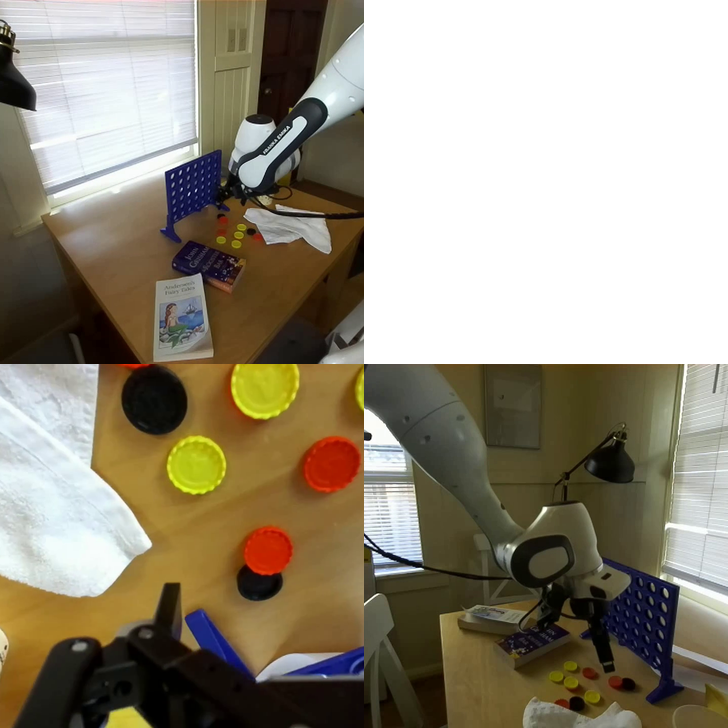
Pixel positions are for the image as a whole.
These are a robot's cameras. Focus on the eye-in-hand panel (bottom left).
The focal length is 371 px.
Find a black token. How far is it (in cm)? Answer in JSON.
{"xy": [260, 585], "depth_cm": 25.8}
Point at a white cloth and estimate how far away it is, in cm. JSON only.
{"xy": [3, 480], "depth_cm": 19.1}
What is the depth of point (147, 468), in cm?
20.6
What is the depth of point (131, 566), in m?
0.25
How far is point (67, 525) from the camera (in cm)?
20.8
